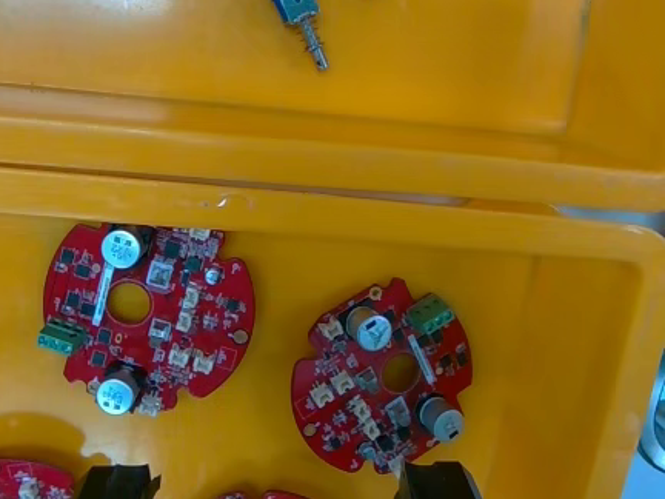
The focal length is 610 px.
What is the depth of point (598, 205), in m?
0.21
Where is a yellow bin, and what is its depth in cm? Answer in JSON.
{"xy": [565, 347], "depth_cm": 26.3}
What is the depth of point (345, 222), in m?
0.20
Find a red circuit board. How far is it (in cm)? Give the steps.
Location: (325, 399)
Edge pixels: (337, 465), (408, 322)
Size in the image = sqrt((408 - 337)^2 + (465 - 322)^2) = 160 px
Physical size ≈ 7.5 cm
Distance from the camera = focal length * physical size / size in the image = 610 * 7.5 / 160 = 28.6 cm
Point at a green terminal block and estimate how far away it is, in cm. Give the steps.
Location: (430, 313)
Edge pixels: (414, 330), (443, 302)
Size in the image = sqrt((443 - 414)^2 + (330 - 302)^2) = 40 px
Physical size ≈ 1.8 cm
Distance from the camera = focal length * physical size / size in the image = 610 * 1.8 / 40 = 27.4 cm
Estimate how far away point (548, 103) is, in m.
0.27
